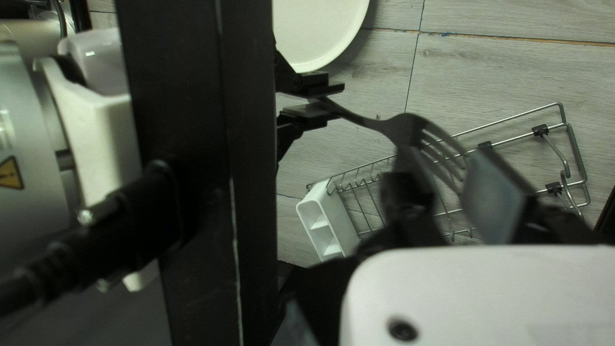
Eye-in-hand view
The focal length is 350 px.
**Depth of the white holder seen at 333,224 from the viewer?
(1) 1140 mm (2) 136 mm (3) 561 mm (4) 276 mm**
(3)

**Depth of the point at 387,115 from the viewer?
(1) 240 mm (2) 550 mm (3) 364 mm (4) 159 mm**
(2)

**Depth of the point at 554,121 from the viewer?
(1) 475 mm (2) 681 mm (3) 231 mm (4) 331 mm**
(1)

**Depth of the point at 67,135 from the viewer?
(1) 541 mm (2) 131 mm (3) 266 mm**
(2)

